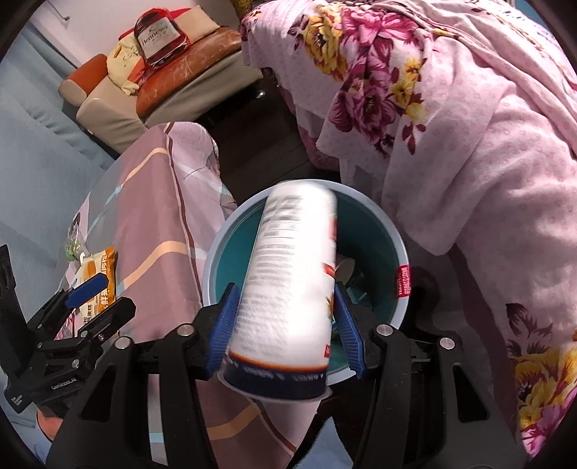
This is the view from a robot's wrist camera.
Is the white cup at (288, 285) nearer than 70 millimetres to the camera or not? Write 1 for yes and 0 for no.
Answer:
0
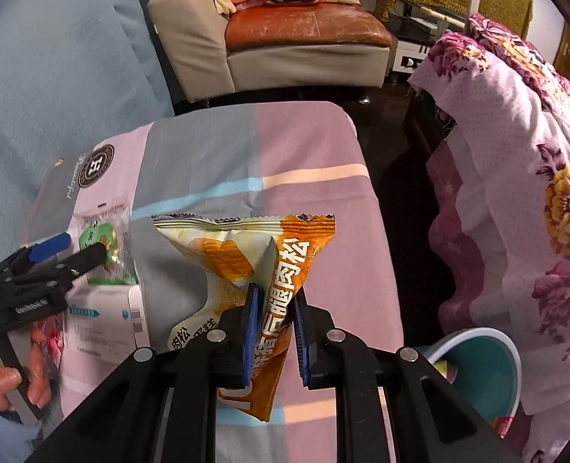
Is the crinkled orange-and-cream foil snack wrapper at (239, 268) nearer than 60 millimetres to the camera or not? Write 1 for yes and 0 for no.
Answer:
0
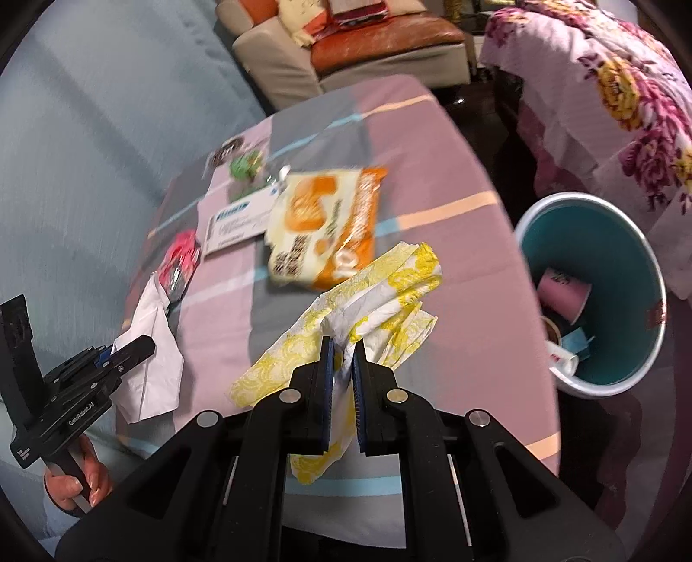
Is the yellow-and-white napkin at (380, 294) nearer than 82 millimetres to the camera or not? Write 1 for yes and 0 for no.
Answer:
0
